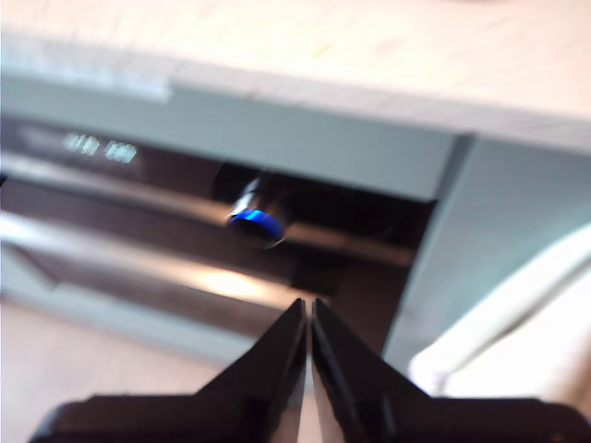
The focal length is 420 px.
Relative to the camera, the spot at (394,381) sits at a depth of 8.3 centimetres.
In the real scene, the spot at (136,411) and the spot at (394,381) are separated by 4.9 centimetres, point to point.
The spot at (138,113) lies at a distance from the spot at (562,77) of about 24.6 centimetres.
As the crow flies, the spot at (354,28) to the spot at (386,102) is 3.6 centimetres.
